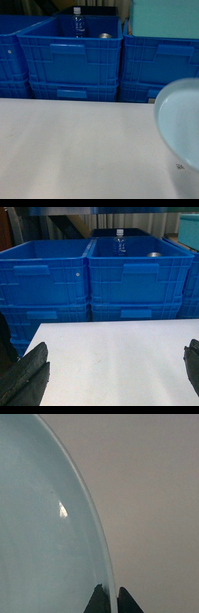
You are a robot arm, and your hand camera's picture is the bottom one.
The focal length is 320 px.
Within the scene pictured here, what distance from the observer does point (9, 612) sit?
0.113 m

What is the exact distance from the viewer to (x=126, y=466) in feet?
1.026

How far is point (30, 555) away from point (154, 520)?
18.5 centimetres

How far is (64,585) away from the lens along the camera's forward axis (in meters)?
0.103

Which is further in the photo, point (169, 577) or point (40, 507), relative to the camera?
point (169, 577)

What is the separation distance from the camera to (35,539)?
0.372 ft

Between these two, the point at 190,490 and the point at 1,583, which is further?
the point at 190,490

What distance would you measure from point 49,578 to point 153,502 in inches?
7.75

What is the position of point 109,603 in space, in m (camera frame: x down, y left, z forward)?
(0.024, -0.003, 0.084)

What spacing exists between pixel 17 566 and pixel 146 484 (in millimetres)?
205

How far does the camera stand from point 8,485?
11.8 cm

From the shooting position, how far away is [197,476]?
0.291 m

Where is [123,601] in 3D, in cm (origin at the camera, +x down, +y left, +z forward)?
(2.4, -0.6, 8.5)

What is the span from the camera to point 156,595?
10.17 inches

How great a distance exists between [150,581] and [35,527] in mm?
171

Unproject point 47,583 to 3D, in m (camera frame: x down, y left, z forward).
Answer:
(0.024, 0.018, 0.108)

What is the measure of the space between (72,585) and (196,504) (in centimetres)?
20.4

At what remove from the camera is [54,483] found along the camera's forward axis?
0.110m

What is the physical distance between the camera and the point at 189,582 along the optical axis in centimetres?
25.7

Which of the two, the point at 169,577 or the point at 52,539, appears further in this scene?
the point at 169,577

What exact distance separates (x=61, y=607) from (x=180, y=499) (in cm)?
20.7
